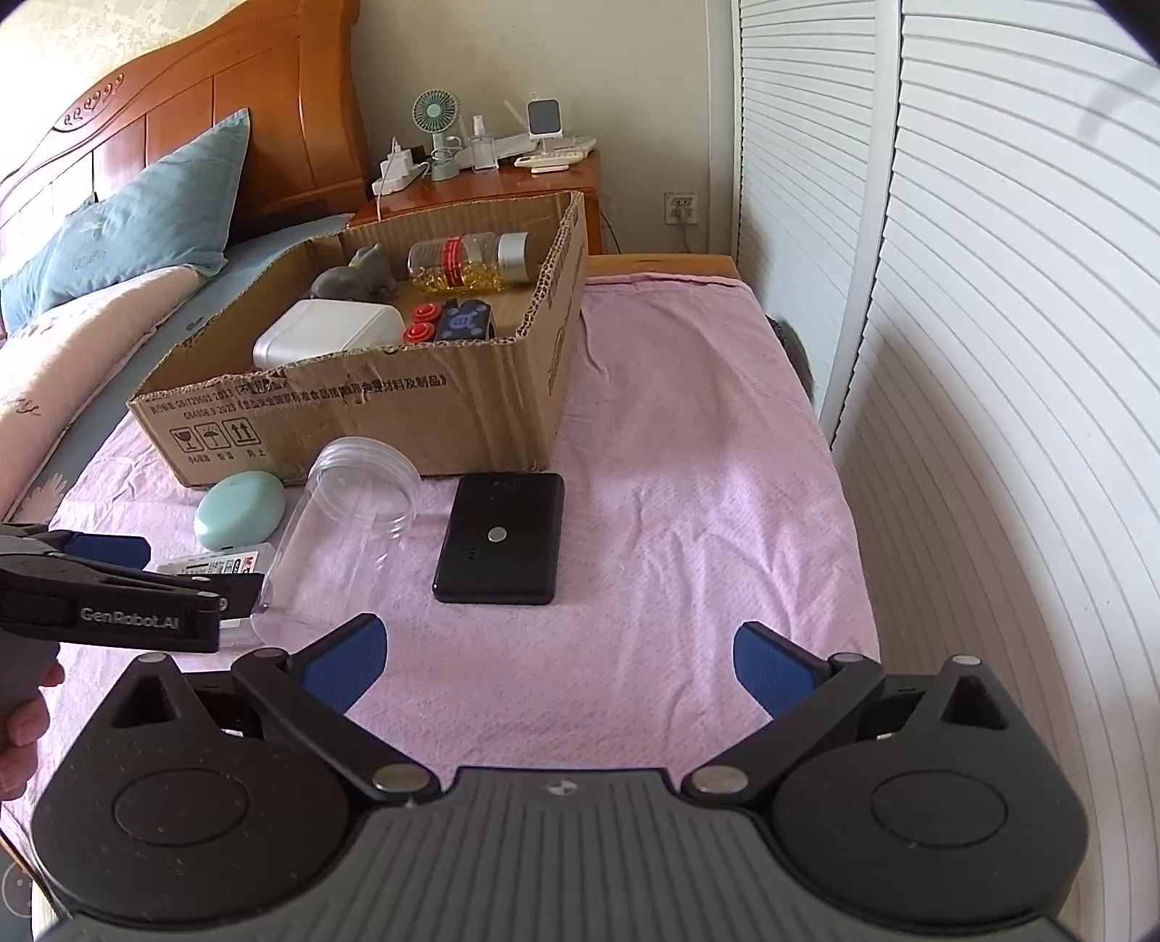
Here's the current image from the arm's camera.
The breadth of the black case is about 2.0 inches.
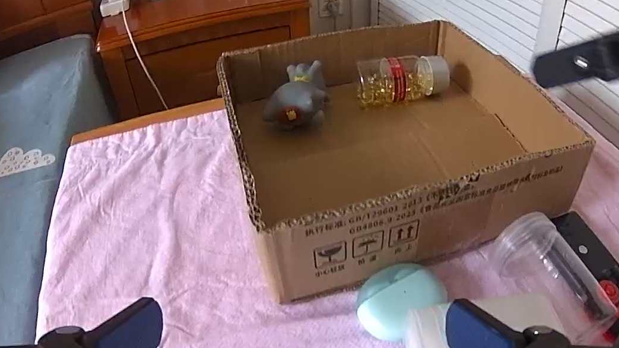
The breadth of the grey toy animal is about 2.1 inches.
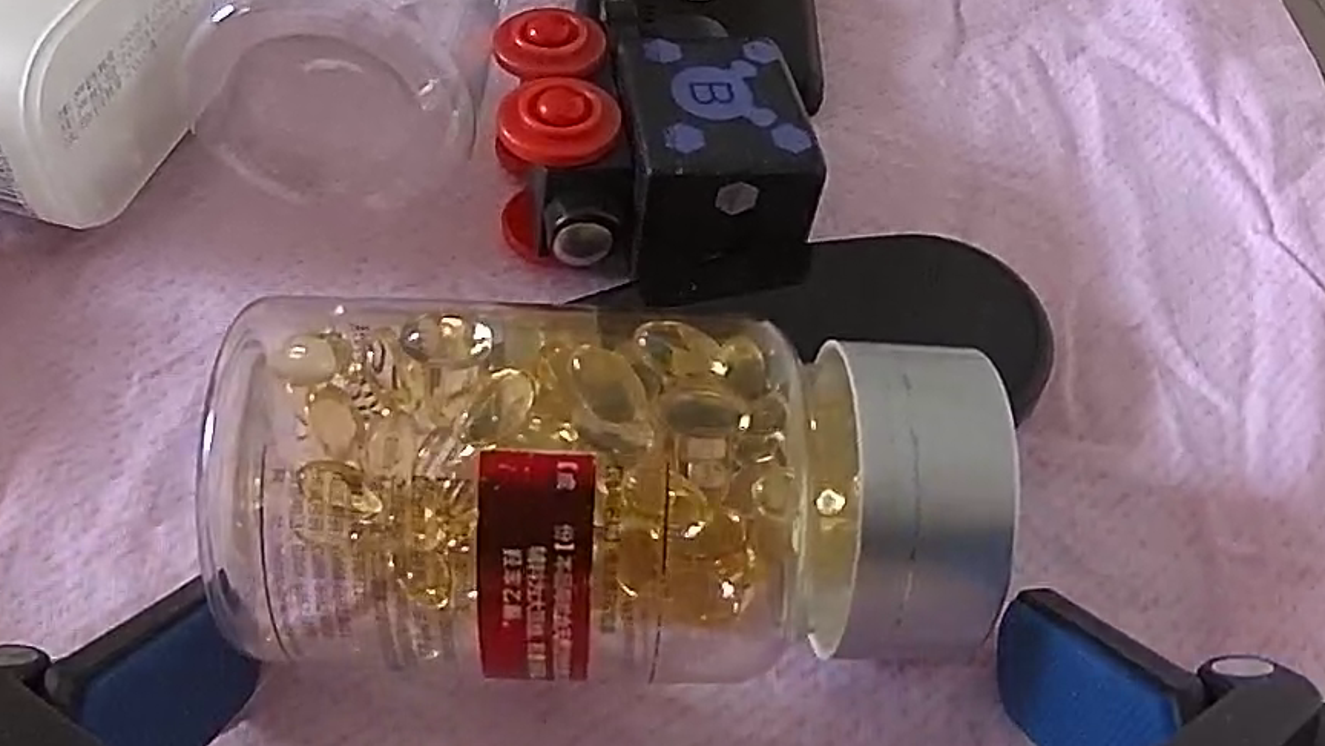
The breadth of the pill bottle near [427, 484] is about 1.7 inches.
